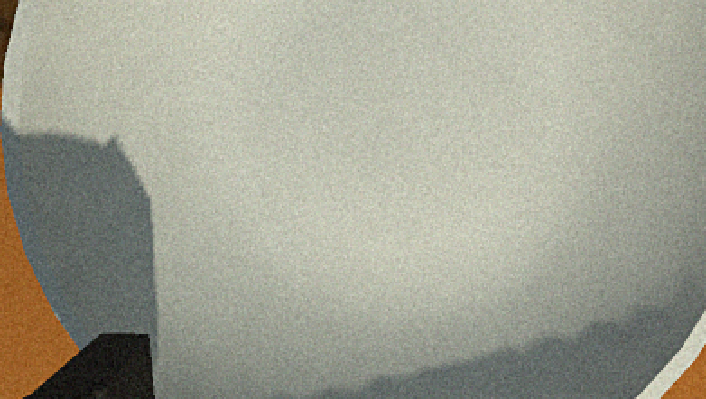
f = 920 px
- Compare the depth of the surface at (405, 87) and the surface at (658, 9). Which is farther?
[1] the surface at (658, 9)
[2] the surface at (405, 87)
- 2
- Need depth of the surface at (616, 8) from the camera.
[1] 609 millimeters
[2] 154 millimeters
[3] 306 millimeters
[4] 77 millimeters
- 2
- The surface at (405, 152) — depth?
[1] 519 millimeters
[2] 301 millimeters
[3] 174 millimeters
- 3
